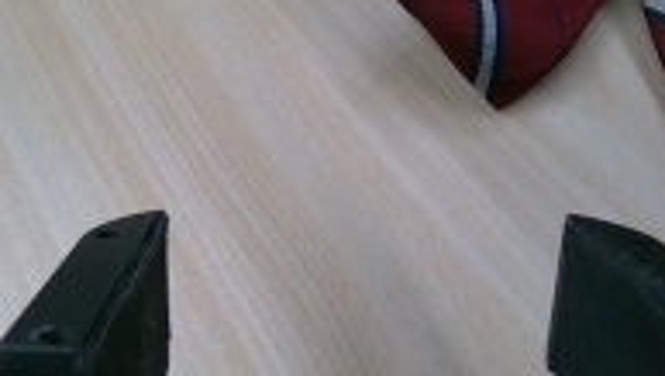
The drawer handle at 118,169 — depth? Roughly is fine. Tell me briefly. I can't find the drawer handle in this picture.
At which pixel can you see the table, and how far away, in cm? 563,174, 18 centimeters
